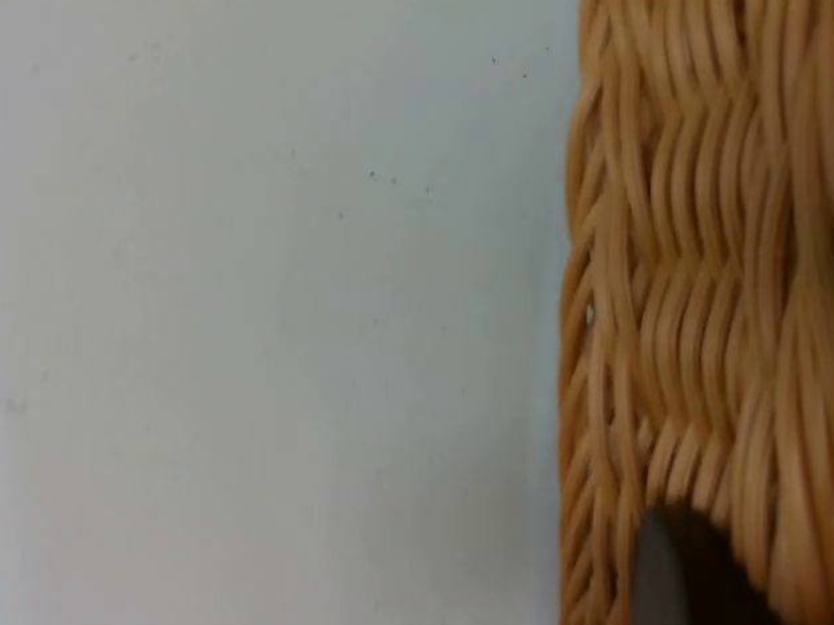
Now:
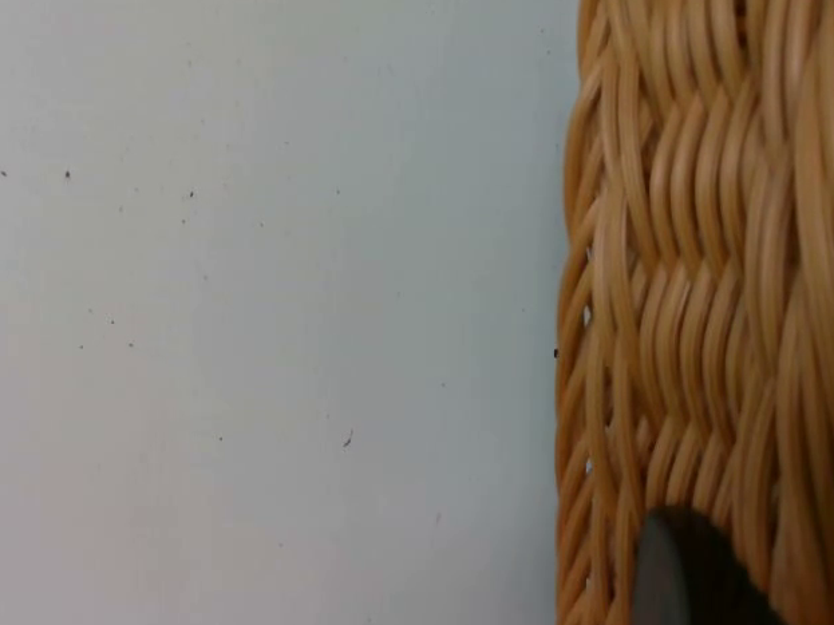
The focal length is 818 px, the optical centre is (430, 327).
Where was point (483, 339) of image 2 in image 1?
out of view
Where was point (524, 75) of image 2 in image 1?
[351, 435]
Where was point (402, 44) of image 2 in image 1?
[139, 471]
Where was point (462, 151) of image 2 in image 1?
[256, 576]
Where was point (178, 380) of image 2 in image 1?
out of view
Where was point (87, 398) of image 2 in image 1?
out of view
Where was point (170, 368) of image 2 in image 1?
out of view
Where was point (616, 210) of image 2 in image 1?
moved
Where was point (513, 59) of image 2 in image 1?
[332, 419]
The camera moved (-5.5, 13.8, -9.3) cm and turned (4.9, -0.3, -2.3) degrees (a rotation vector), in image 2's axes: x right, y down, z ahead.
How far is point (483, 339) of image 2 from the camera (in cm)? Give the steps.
Same point in image 1: out of view, so can't triangulate
Depth by eye ≈ 29.8 cm
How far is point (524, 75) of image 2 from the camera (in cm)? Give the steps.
Same point in image 1: (351, 435)
Lens distortion: small
Corrected for the turn = (351, 435) rotated by (-4.9, 0.3, 2.3) degrees = (348, 504)
Parallax in y = 504 − 75 = 429 px
Pixels from centre = 504 − 327 = 177 px
Depth = (focal length × move down − pixels from centre × move ahead) ÷ parallax = (818 × 13.8 − 177 × (-9.3)) ÷ 429 = (11288.4 − (-1646.1)) ÷ 429 = 12934.5 ÷ 429 = 30.2 cm
